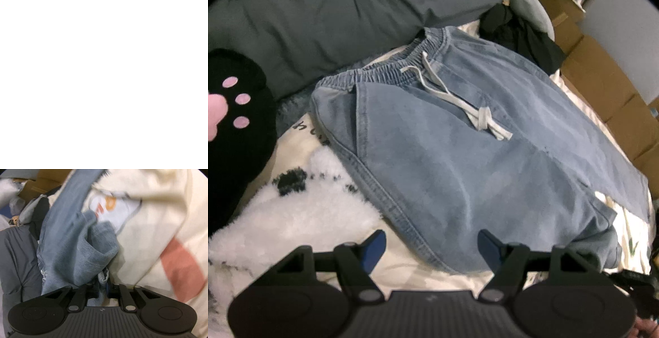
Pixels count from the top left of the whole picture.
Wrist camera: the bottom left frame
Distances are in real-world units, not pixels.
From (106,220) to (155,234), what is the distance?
7.6 cm

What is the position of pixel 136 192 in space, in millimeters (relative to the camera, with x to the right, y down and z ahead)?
(44, -91, 107)

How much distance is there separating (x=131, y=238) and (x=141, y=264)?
3.6 centimetres

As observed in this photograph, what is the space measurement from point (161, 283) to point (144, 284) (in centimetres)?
2.3

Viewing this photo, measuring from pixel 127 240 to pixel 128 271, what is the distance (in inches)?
1.65

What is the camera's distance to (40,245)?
44.4 centimetres

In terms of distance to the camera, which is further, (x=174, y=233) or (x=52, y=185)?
(x=52, y=185)

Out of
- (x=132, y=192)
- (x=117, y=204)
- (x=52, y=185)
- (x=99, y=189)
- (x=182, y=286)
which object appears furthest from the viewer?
(x=52, y=185)

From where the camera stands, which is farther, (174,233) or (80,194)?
(80,194)

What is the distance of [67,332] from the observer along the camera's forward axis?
36 millimetres

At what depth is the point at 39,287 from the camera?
1.711 feet

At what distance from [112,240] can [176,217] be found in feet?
0.29

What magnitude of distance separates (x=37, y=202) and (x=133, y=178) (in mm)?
651

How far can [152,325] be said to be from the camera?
3.9cm

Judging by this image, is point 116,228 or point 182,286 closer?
point 182,286

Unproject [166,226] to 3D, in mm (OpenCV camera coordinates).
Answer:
(71, -35, 91)

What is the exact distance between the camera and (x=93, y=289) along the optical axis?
0.317 ft

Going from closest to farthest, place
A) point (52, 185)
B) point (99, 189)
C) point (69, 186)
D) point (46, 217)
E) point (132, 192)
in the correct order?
1. point (132, 192)
2. point (99, 189)
3. point (69, 186)
4. point (46, 217)
5. point (52, 185)

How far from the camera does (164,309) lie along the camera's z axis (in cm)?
5.0

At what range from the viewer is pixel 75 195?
227 millimetres

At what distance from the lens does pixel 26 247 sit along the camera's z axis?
500 millimetres

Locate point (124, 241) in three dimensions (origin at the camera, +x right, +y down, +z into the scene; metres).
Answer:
(0.027, -0.022, 0.130)

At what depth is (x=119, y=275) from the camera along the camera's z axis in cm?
13.8
